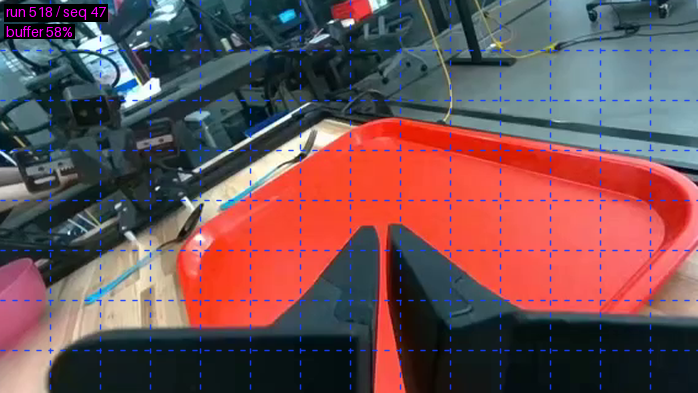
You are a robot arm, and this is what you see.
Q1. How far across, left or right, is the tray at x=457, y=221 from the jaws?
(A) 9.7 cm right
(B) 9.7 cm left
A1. (A)

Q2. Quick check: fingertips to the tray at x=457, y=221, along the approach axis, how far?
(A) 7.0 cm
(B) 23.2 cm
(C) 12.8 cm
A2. (B)

